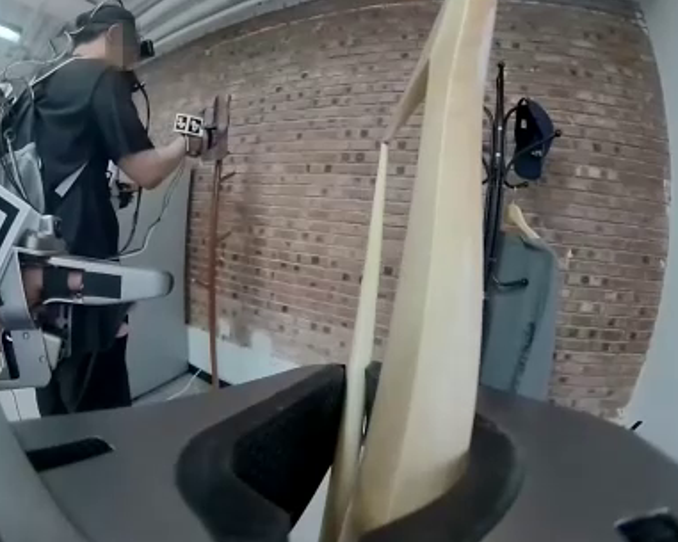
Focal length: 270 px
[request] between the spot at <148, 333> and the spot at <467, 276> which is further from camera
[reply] It's the spot at <148, 333>.
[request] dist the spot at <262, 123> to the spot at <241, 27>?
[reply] About 86 cm.
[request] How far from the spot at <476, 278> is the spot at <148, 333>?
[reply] My estimate is 190 cm.
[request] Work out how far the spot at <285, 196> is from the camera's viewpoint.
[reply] That's 139 cm.
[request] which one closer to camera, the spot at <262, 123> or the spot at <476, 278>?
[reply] I'd say the spot at <476, 278>.
